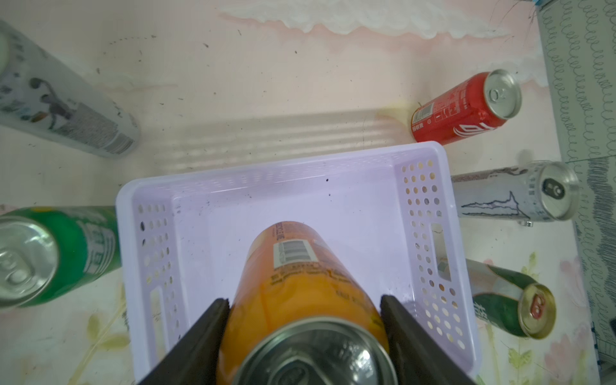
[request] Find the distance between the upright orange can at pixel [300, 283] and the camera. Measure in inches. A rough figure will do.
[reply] 3
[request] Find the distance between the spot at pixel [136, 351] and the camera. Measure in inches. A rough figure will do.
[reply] 7
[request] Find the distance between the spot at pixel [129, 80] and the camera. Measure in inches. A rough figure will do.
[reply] 10
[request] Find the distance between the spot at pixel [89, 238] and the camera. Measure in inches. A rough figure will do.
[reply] 6
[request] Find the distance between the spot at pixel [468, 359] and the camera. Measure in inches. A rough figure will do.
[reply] 10
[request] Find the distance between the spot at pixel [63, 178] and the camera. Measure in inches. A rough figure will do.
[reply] 10
